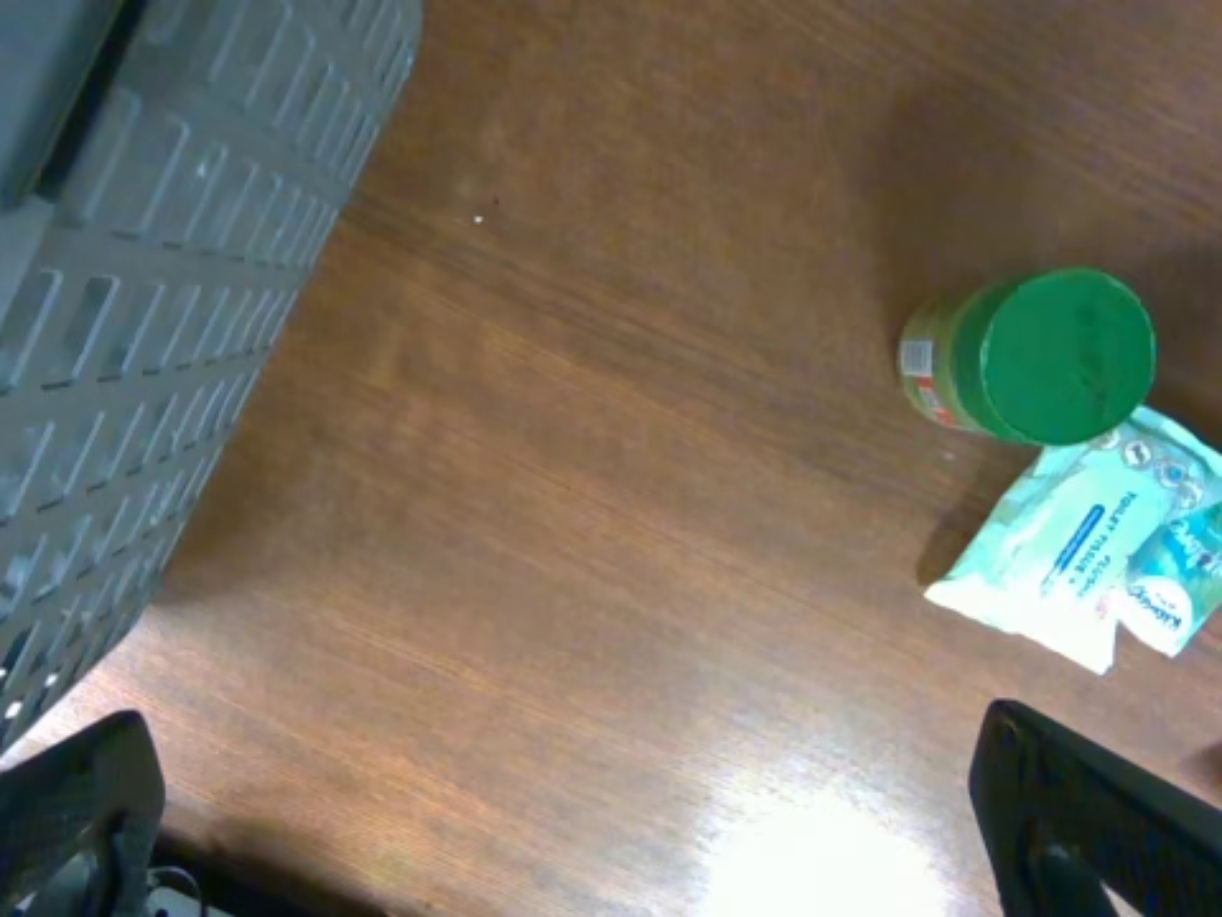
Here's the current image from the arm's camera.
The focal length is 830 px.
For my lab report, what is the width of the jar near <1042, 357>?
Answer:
6.2 cm or so.
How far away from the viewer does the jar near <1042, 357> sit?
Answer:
Its depth is about 30.5 cm.
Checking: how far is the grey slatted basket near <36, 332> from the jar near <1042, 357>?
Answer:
Looks like 31.5 cm.
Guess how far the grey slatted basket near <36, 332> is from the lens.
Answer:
It's 16.5 cm away.
